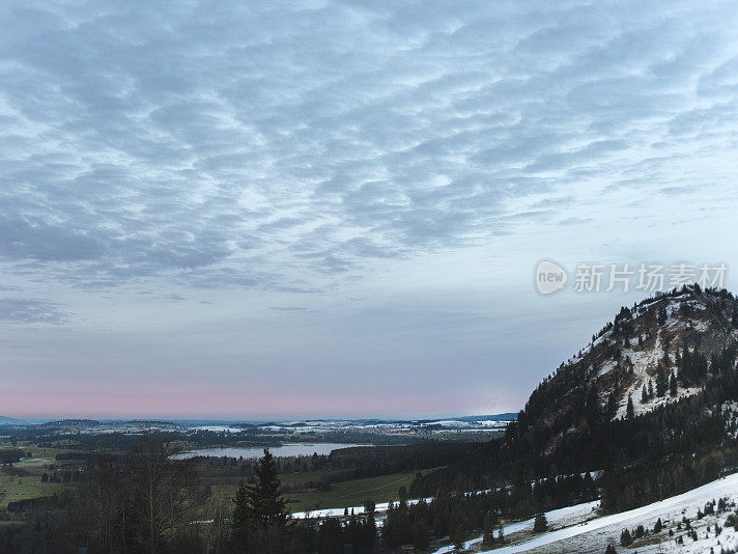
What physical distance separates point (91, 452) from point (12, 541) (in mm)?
13405

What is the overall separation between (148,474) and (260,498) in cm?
1564

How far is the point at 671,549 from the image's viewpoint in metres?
54.3

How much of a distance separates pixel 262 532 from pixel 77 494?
38.9 m

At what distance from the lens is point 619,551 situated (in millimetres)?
60574

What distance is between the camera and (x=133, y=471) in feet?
156

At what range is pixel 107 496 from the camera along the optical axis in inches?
2084

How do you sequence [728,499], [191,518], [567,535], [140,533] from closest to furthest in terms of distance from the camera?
[140,533] < [191,518] < [728,499] < [567,535]

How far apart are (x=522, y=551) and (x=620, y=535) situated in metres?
11.7

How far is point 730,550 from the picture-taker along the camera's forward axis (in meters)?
45.1

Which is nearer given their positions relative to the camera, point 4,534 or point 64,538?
point 64,538

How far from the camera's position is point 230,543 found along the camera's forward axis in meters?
55.0

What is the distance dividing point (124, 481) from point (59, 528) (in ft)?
79.5

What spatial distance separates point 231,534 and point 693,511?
5170cm

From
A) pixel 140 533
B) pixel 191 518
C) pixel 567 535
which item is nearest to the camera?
pixel 140 533

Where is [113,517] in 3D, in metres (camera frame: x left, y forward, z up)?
(23.03, 51.88, -21.65)

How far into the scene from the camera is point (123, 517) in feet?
158

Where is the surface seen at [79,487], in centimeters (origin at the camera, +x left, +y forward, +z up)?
(3485, 6911, -2529)

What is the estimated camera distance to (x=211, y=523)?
233 ft

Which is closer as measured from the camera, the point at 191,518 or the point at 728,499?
the point at 191,518

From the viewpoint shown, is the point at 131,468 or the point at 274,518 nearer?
the point at 131,468

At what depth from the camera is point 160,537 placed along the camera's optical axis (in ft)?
151

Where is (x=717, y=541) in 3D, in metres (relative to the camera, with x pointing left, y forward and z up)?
(-29.08, 49.72, -22.09)
